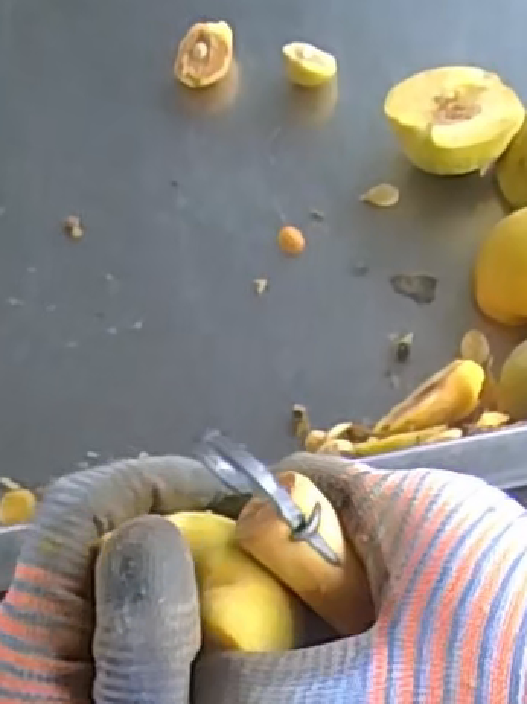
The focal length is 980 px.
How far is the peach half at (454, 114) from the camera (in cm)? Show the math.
Endpoints: (383, 112), (526, 112)
True size ≈ 6.6 cm
Size in the image = 526 - 383 = 143 px
Distance = focal length × true size / size in the image = 980 × 6.6 / 143 = 45.2 cm
